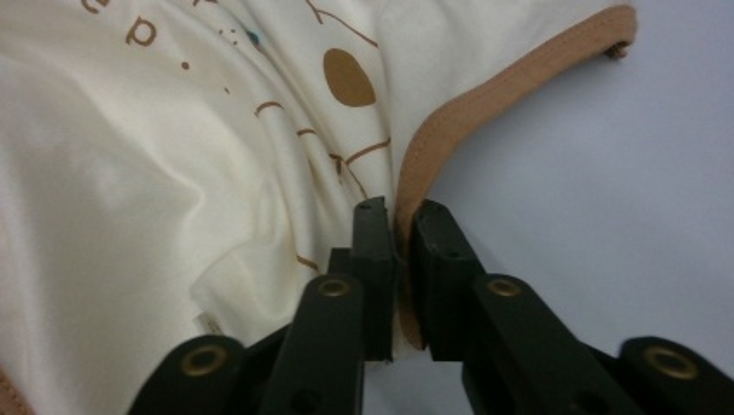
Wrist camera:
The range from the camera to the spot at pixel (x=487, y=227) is 12.0 cm.
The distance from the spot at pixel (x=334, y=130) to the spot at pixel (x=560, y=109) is 8.0 cm.
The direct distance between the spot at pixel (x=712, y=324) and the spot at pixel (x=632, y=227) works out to 3.5 cm.
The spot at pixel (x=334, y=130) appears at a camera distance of 13.6 cm.
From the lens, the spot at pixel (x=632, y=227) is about 12.1 cm away.
